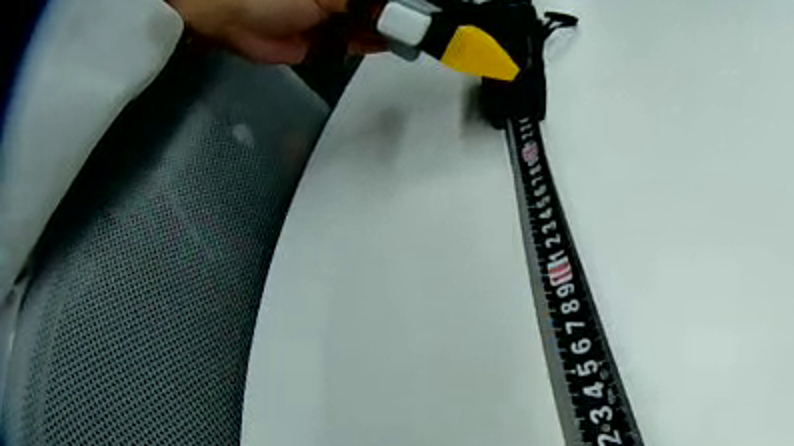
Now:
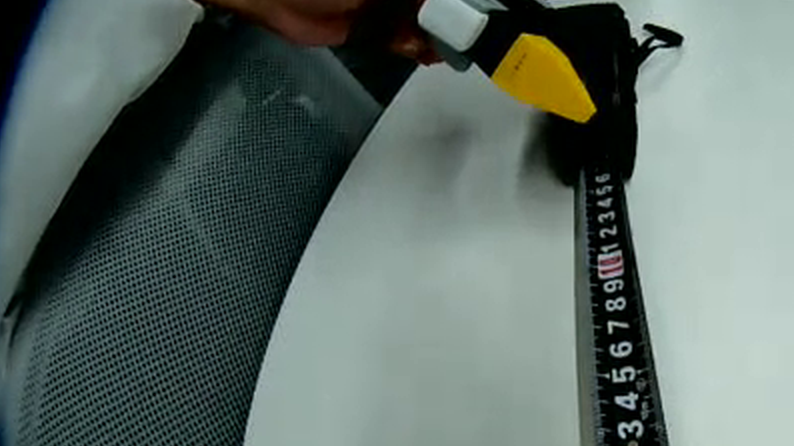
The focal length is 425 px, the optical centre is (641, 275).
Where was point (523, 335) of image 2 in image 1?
[484, 234]
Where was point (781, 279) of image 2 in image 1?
[674, 169]
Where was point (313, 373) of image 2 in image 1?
[311, 307]
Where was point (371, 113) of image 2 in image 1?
[323, 114]
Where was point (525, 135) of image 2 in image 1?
[462, 107]
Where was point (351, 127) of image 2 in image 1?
[307, 129]
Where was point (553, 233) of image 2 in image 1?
[496, 166]
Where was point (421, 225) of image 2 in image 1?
[388, 182]
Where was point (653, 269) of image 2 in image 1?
[576, 175]
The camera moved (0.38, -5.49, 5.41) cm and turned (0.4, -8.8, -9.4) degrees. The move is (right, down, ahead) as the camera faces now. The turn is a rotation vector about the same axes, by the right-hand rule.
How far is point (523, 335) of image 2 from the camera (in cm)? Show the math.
Same point in image 1: (484, 234)
Lens distortion: too large to triangulate
Estimated depth ≈ 16.8 cm
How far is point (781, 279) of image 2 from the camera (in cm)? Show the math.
Same point in image 1: (674, 169)
Lens distortion: small
Corrected for the turn = (674, 169) rotated by (-0.4, 8.8, 9.4) degrees = (758, 182)
Parallax in y = 182 - 279 = -97 px
Pixels from centre = 182 - 275 = -93 px
Depth = (focal length · move down - pixels from centre · move ahead) / parallax = (425 · (-5.49) - (-93) · 5.41) / (-97) = (-2333.25 - (-503.13)) / (-97) = -1830.12 / (-97) = 18.9 cm
